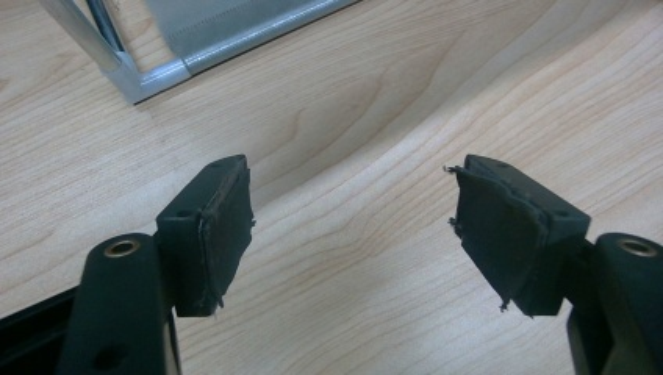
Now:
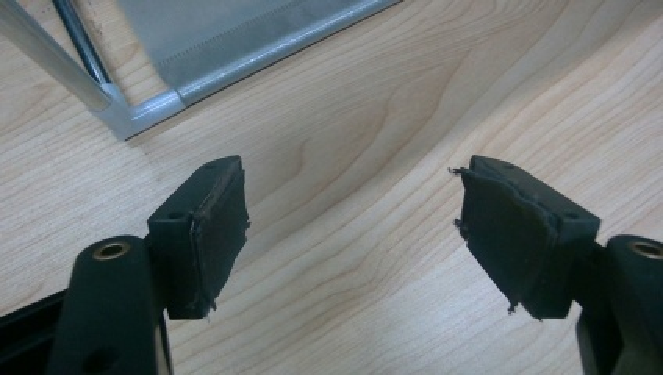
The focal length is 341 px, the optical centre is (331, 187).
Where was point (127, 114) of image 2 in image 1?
[136, 80]
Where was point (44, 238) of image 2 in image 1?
[57, 189]
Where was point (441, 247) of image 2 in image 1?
[426, 214]
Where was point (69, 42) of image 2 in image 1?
[90, 15]
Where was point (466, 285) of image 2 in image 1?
[449, 250]
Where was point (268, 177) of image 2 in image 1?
[263, 142]
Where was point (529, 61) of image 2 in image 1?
[524, 42]
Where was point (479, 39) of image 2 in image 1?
[475, 20]
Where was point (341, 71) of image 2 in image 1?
[339, 47]
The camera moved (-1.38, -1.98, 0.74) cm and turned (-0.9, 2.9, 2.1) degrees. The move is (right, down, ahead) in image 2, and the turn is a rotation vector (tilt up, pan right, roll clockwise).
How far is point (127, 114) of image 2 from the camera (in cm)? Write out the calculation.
Match in image 1: (136, 80)
Lens distortion: small
With the camera's turn undone = (136, 80) rotated by (0.9, -2.9, -2.1) degrees = (107, 78)
Disparity in y = 78 − 114 = -36 px
Pixels from centre = 78 − 187 = -109 px
Depth = (focal length × move down − pixels from centre × move ahead) / disparity = (341 × (-1.98) − (-109) × 0.74) / (-36) = (-675.18 − (-80.66)) / (-36) = -594.52 / (-36) = 16.5 cm
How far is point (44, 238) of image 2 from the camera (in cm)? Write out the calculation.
Match in image 1: (57, 189)
Lens distortion: small
With the camera's turn undone = (57, 189) rotated by (0.9, -2.9, -2.1) degrees = (28, 194)
Disparity in y = 194 − 238 = -44 px
Pixels from centre = 194 − 187 = 7 px
Depth = (focal length × move down − pixels from centre × move ahead) / disparity = (341 × (-1.98) − 7 × 0.74) / (-44) = (-675.18 − 5.18) / (-44) = -680.36 / (-44) = 15.5 cm
